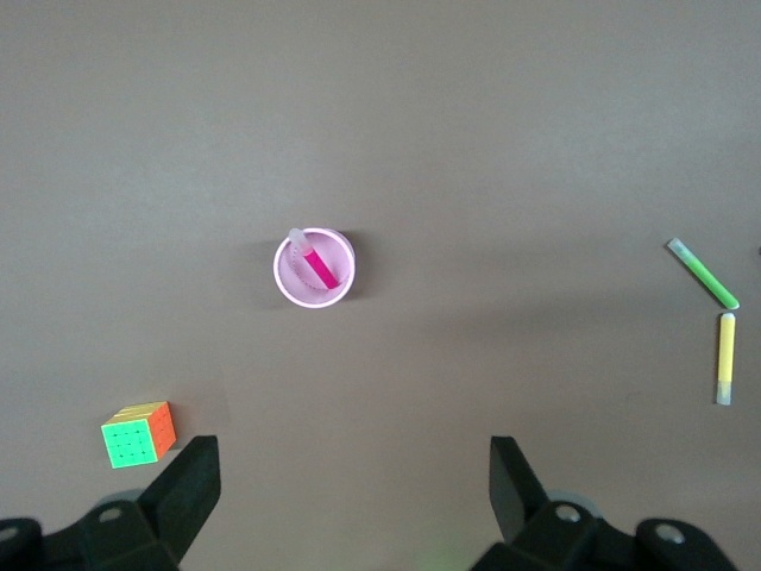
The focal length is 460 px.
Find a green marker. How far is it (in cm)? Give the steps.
Position in the image: (683, 252)
Edges: (670, 240), (736, 308)
Apparent span = sqrt((736 - 670)**2 + (308 - 240)**2) = 95 px
Physical span ~ 13.4 cm
Depth = focal length * physical span / apparent span = 460 * 13.4 / 95 = 64.9 cm
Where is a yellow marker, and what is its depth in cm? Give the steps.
Position in the image: (728, 320)
Edges: (723, 403), (727, 313)
Apparent span = sqrt((727 - 723)**2 + (403 - 313)**2) = 90 px
Physical span ~ 13.1 cm
Depth = focal length * physical span / apparent span = 460 * 13.1 / 90 = 67.0 cm
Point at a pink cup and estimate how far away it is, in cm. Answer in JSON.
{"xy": [300, 284], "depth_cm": 58.9}
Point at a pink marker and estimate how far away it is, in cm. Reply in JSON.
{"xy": [297, 237], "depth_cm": 49.8}
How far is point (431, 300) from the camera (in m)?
0.620
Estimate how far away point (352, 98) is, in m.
0.577
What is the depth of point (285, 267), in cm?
55.9
